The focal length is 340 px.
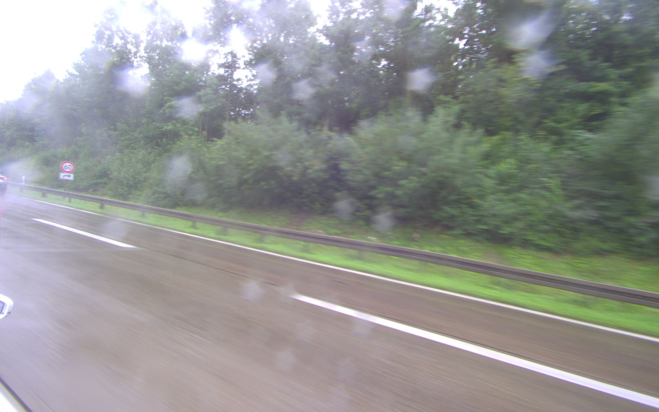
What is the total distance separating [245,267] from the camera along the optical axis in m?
8.05

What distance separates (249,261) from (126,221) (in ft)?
32.9

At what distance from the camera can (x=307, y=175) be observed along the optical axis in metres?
16.3

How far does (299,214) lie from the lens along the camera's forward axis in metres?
17.7

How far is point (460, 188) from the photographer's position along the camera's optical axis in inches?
520

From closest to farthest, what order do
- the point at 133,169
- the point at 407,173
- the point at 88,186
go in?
1. the point at 407,173
2. the point at 133,169
3. the point at 88,186

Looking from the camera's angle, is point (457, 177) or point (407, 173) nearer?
point (457, 177)

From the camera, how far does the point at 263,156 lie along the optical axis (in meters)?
15.3

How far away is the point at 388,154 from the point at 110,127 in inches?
1536

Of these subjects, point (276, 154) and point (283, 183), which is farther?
point (283, 183)

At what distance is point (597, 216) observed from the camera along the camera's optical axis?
38.3 ft

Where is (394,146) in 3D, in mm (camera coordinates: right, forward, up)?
(2470, 13097, 2562)

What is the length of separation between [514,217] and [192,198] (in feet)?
60.9

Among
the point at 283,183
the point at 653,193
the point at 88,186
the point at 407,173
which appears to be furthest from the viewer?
the point at 88,186

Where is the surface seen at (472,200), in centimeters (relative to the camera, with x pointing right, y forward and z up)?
(570, 1361, 56)

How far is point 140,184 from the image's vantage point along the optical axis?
26.4 metres

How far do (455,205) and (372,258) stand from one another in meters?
4.91

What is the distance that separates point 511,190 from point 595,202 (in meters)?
2.70

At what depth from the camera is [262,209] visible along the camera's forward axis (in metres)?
19.3

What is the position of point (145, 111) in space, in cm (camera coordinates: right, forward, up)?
(-1875, 3429, 1012)

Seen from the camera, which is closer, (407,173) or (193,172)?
(407,173)

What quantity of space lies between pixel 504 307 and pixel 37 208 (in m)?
26.6

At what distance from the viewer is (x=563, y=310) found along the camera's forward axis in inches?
296
